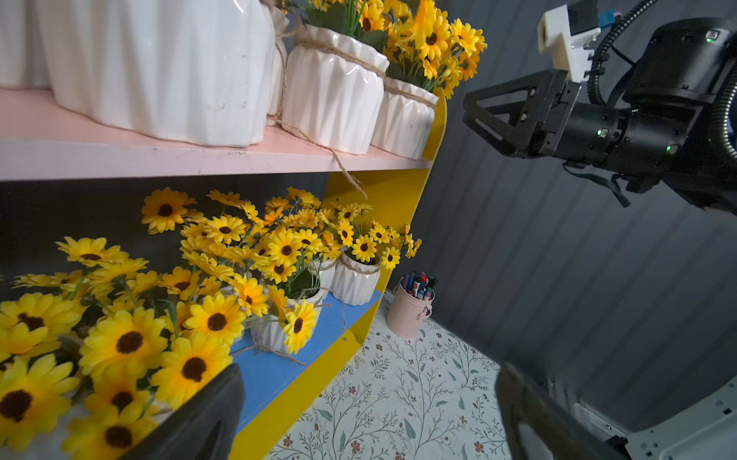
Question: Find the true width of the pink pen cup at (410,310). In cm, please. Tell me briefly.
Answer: roughly 8.8 centimetres

